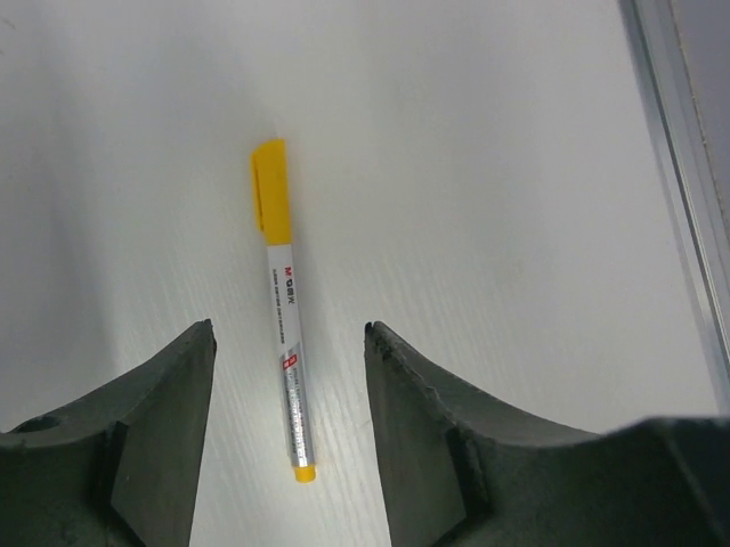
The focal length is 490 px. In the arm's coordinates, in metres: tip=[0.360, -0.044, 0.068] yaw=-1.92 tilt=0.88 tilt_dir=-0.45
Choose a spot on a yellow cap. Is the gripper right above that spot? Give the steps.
Yellow cap: pixel (267, 160)
Where the gripper would land: (273, 313)
Error right in the image ≈ -0.003 m
Error up in the image ≈ 0.062 m
Image right, in the arm's axes = (cos(yaw), sin(yaw)) = (cos(-1.92), sin(-1.92)) = (-0.342, -0.940)
Image up, in the arm's axes = (-sin(yaw), cos(yaw)) = (0.940, -0.342)
Move = error right · image right + error up · image up = -0.003 · (-0.342, -0.940) + 0.062 · (0.940, -0.342) = (0.059, -0.018) m
Goal = tip + move = (0.360, -0.044) + (0.059, -0.018) = (0.419, -0.062) m
Distance to move = √(0.059² + (-0.018)²) = 0.062 m
Lined up (within 0.02 m)? 0.062 ≥ 0.02, so no
